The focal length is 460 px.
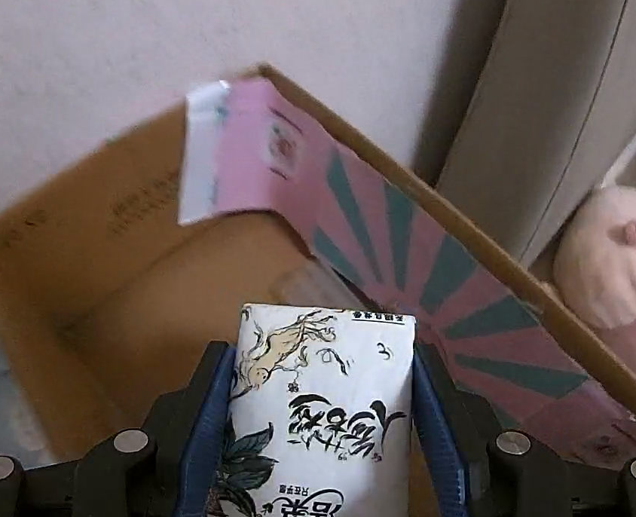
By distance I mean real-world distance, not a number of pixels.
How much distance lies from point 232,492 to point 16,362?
98 millimetres

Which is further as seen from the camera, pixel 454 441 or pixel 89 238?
pixel 89 238

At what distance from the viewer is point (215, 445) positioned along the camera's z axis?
0.298 feet

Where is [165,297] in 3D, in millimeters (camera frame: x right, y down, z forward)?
(-88, 22, 257)

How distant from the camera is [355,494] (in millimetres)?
93

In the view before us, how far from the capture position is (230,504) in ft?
0.310

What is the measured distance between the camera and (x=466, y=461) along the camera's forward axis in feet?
0.239

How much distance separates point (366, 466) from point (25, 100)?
0.237 m

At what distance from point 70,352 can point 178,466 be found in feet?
0.623

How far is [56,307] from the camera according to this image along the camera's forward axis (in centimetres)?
22.9

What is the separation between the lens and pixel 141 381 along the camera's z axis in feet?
0.745

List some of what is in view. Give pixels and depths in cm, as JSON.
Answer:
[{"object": "white tissue packet", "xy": [323, 425], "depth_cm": 10.0}, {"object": "open cardboard box", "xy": [37, 267], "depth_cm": 20.9}]

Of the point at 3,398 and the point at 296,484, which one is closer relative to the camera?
the point at 296,484

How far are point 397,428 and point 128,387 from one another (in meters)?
0.175

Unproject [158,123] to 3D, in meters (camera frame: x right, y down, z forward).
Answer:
(-0.077, -0.065, 0.207)

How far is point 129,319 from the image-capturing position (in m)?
0.247

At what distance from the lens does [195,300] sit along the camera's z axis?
0.841 ft

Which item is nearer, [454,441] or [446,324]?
[454,441]
